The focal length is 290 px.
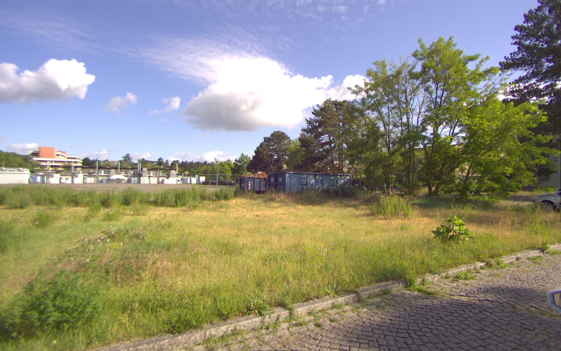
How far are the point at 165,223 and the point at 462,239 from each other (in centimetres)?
757

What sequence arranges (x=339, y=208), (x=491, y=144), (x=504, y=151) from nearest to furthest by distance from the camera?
(x=339, y=208) → (x=504, y=151) → (x=491, y=144)

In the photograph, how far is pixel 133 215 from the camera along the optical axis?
9.20 m

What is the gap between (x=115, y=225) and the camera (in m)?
8.17

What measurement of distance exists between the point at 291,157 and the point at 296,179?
55.6m

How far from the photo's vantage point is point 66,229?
707 cm

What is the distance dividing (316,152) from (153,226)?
49.3 meters

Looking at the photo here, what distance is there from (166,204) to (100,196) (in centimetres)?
315

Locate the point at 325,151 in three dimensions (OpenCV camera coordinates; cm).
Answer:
(836, -481, 5626)

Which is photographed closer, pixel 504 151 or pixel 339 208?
pixel 339 208

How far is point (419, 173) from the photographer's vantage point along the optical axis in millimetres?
18048

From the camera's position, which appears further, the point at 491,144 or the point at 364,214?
the point at 491,144

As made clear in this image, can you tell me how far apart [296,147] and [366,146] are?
53203 mm

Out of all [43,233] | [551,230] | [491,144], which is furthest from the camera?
[491,144]

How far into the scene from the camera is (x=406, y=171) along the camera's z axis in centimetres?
1886

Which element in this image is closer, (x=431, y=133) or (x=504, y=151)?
(x=504, y=151)

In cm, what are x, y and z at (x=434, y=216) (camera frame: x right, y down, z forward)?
(543, 131, 1028)

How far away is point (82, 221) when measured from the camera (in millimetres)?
8140

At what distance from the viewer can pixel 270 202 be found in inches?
591

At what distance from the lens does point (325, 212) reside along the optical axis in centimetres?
1209

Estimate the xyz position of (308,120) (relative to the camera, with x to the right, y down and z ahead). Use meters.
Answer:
(5.50, -11.63, 61.10)

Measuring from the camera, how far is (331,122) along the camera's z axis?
6708 cm

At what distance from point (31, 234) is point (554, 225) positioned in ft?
48.1
